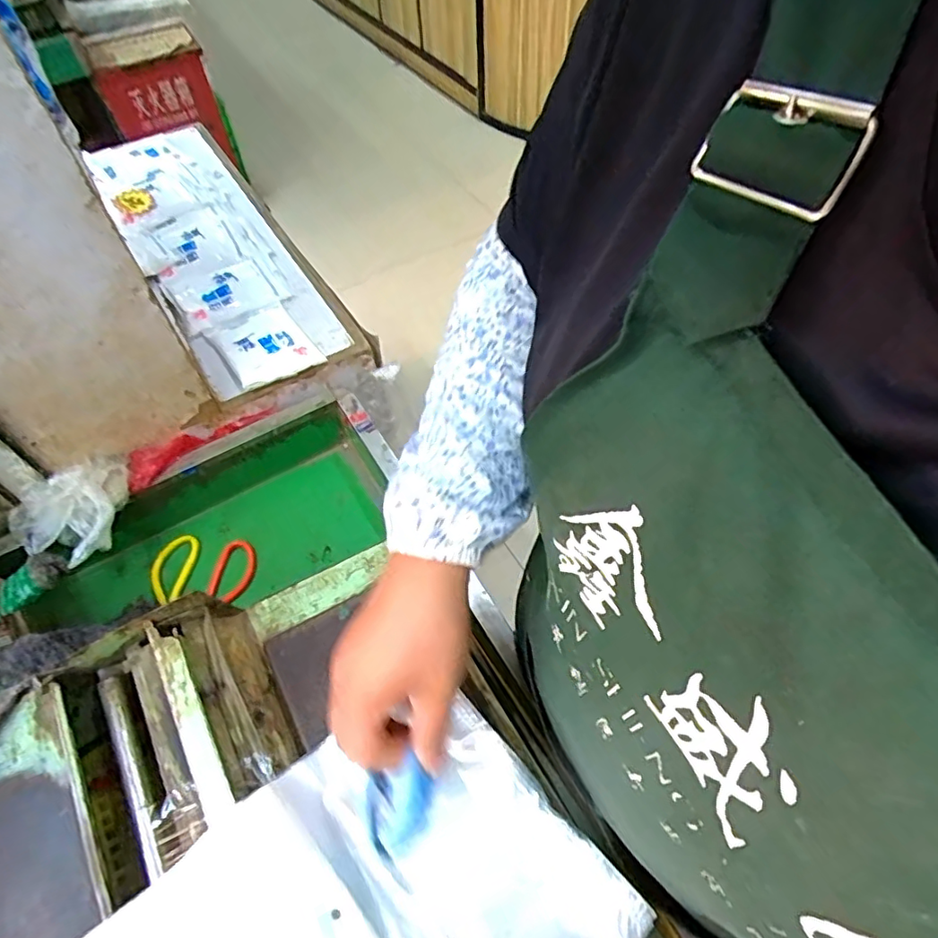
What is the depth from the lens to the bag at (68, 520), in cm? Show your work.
Edges: (15, 508), (122, 508)
Physical size across the line of sight ≈ 12.6 cm
Apparent size = 122 − 15 = 107 px
Focal length ≈ 580 px
Depth = focal length × physical size ÷ apparent size = 580 × 12.6 ÷ 107 = 68.3 cm
